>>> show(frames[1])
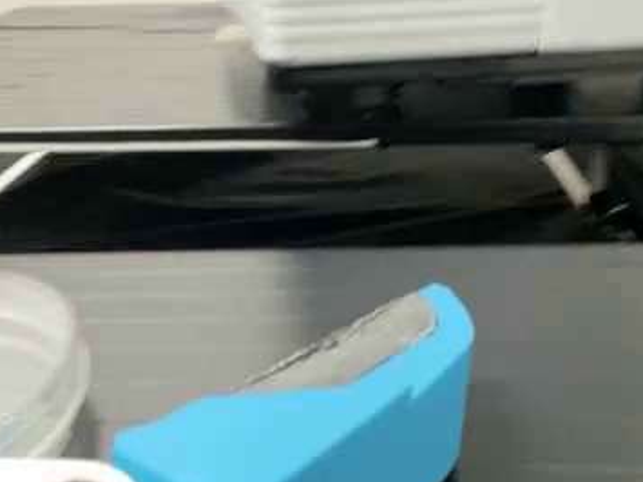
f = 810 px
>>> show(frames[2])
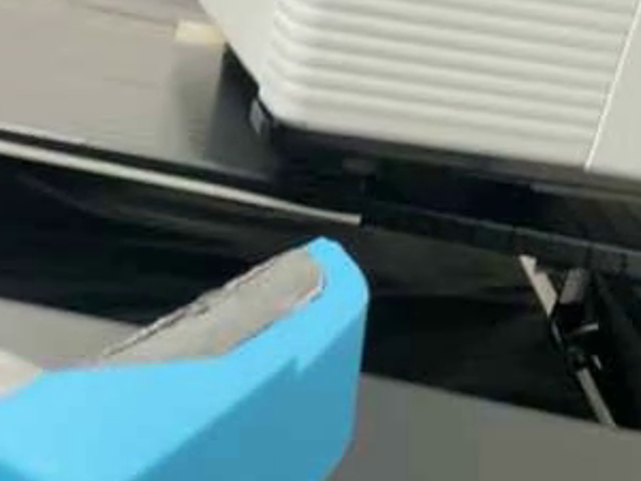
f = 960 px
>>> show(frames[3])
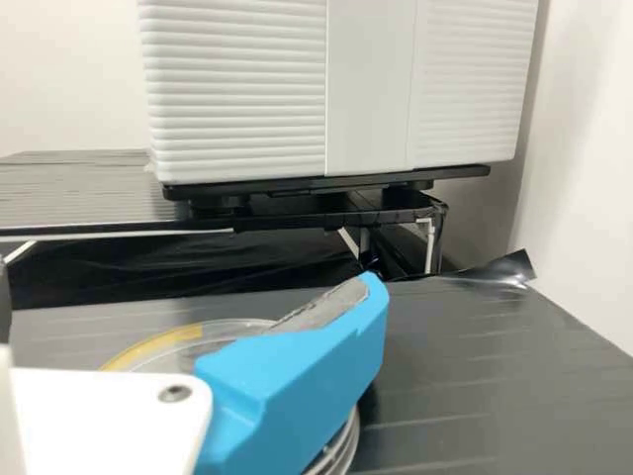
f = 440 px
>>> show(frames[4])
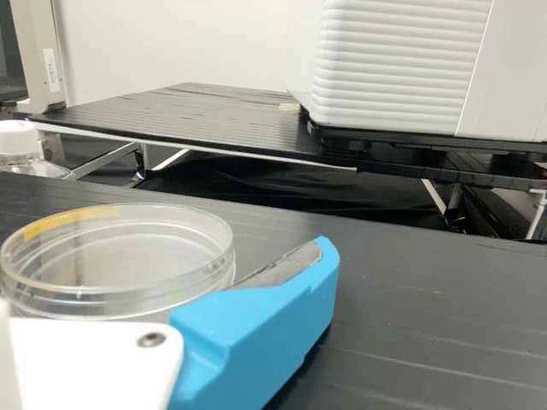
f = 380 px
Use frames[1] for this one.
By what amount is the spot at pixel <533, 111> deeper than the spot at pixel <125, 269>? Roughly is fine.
approx. 17 cm

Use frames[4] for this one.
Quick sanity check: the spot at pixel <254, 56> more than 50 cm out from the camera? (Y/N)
Y

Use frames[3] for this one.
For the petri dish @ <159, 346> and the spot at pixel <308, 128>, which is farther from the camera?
the spot at pixel <308, 128>

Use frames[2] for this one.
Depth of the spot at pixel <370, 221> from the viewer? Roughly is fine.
approx. 46 cm

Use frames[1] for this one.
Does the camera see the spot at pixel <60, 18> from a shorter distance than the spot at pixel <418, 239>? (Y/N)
N

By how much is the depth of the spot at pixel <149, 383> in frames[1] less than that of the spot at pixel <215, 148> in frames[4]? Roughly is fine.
24 cm

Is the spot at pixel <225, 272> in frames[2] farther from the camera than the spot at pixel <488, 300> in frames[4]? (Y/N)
Y

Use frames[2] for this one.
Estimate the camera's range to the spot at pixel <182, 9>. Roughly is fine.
approx. 92 cm

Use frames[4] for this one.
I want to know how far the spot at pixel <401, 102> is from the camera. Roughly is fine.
approx. 34 cm

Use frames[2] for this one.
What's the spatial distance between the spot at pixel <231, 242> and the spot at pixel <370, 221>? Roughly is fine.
approx. 41 cm

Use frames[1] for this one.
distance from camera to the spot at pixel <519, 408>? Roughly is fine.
approx. 18 cm

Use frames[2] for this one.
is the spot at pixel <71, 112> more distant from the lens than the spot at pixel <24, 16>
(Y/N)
N

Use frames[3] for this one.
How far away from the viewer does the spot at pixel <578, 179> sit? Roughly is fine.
approx. 38 cm

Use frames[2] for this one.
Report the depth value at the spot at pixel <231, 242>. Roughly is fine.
approx. 86 cm

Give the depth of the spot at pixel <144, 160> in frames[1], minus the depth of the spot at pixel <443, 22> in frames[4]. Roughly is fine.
67 cm

